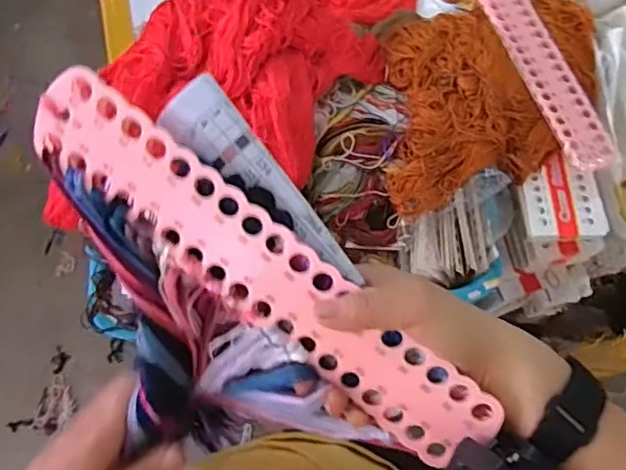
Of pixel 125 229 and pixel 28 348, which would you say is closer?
pixel 125 229

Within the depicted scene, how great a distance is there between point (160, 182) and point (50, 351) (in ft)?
4.257

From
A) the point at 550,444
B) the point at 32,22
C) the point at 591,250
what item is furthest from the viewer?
the point at 32,22

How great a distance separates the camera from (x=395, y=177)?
24.29 inches

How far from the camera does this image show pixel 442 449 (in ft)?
1.042

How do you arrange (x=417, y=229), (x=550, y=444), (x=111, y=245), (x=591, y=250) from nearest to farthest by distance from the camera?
(x=550, y=444), (x=111, y=245), (x=417, y=229), (x=591, y=250)

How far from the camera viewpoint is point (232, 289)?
1.052 feet

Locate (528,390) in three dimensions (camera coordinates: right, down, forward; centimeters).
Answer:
(11.8, 8.5, 31.1)

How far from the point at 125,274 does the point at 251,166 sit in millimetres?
92

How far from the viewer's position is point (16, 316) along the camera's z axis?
1433 millimetres

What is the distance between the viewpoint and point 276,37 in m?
0.625

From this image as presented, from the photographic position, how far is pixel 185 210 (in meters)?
0.312

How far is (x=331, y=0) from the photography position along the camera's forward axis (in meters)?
0.827

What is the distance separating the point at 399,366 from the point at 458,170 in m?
0.347

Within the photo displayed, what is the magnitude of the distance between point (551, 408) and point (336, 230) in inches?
14.04

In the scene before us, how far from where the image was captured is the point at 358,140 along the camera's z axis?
63.0 cm

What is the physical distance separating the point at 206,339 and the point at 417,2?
0.656m

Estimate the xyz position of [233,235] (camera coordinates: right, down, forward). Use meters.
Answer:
(-0.042, 0.000, 0.310)

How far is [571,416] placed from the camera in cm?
29.9

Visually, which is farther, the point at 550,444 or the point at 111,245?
the point at 111,245

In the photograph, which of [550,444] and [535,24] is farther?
[535,24]

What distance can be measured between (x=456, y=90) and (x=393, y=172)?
112 millimetres

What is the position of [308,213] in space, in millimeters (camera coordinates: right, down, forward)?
(-2, -12, 318)
